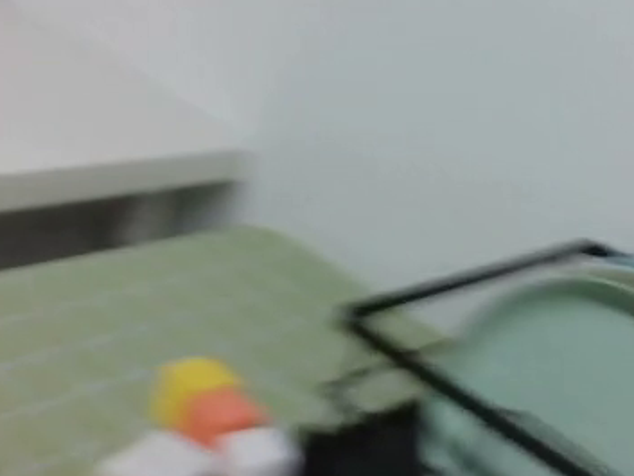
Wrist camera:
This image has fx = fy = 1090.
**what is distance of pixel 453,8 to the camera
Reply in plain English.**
The camera is separated from pixel 453,8 by 88.2 cm.

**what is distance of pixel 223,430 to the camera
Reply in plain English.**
From the lens, pixel 223,430 is about 62.1 cm away.

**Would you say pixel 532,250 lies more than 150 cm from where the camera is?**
no

